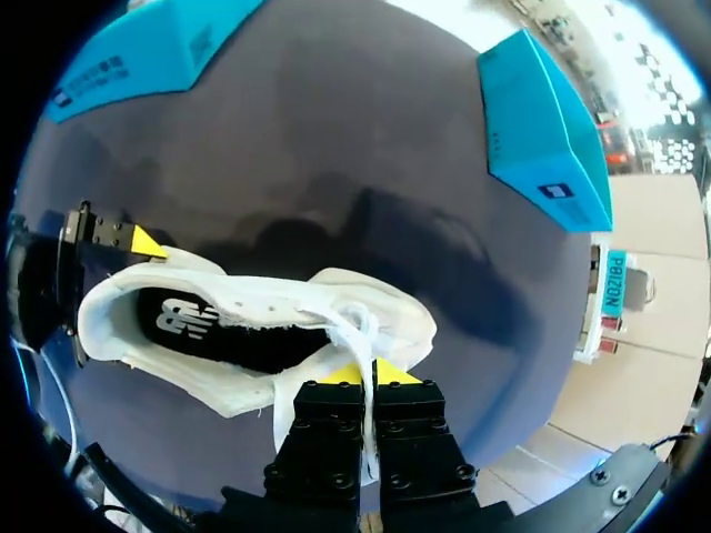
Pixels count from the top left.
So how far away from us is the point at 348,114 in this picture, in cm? 21.0 cm.
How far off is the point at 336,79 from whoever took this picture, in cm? 19.9 cm.
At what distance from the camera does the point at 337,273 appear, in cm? 21.1 cm.
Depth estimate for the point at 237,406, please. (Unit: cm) 11.5 cm.
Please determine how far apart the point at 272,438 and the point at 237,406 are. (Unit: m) 0.143 m.
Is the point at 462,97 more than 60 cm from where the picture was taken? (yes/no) No.
